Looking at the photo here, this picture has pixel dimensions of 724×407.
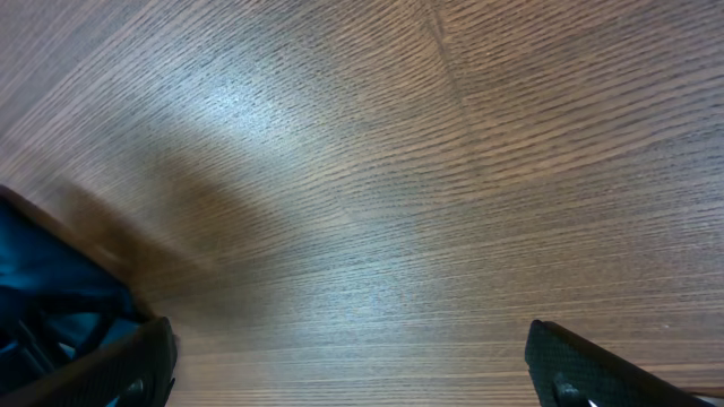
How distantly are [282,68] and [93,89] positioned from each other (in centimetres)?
13.3

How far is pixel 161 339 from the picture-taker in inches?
3.43

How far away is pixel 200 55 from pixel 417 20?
11.2cm

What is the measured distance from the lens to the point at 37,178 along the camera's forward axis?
0.929 feet

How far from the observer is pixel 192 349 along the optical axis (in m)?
0.33

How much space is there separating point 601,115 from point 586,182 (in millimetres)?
29

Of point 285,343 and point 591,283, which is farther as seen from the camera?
point 285,343

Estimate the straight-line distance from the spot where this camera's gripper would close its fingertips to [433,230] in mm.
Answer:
106

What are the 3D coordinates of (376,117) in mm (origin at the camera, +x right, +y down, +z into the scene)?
(8, -40, 172)

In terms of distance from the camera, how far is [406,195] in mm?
187

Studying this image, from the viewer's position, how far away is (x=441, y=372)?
9.49 inches

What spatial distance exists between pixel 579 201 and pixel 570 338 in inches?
3.96

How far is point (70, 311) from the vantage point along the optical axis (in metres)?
0.28

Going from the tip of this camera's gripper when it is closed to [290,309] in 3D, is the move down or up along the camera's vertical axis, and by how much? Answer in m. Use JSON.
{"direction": "down", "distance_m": 0.041}

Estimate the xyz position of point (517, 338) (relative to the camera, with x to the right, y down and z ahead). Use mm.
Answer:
(90, 77, 207)

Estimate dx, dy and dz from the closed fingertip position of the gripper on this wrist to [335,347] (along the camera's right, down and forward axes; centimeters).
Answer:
(-1.6, 7.0, 16.9)

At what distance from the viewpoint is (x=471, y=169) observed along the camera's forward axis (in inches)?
6.67

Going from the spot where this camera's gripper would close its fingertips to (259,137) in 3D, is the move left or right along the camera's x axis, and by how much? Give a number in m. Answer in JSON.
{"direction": "left", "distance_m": 0.053}

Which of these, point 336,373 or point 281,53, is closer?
point 281,53

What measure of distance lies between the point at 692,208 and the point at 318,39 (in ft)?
0.56

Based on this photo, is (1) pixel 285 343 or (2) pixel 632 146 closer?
(2) pixel 632 146

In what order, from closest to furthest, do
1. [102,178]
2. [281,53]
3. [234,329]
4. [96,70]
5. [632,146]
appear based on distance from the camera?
[632,146] < [281,53] < [96,70] < [102,178] < [234,329]

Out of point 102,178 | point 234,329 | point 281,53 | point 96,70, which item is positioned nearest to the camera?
point 281,53

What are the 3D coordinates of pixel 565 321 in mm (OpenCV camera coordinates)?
(109, 63, 192)

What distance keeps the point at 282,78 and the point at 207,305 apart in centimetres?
20.0

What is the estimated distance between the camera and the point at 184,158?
0.22m

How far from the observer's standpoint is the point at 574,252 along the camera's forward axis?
0.566ft
